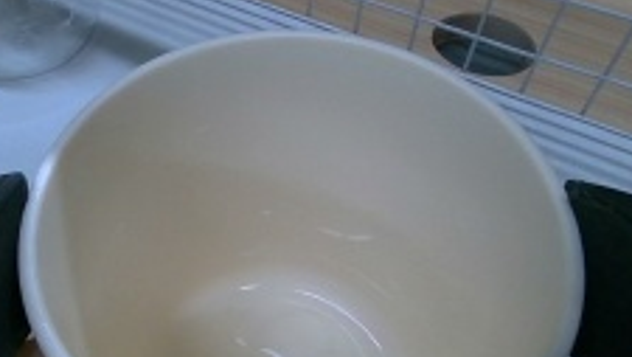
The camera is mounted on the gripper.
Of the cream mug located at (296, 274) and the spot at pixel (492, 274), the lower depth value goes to the spot at pixel (492, 274).
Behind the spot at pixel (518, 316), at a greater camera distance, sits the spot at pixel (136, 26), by eighteen centimetres.
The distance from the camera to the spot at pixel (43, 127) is twenty-three centimetres.
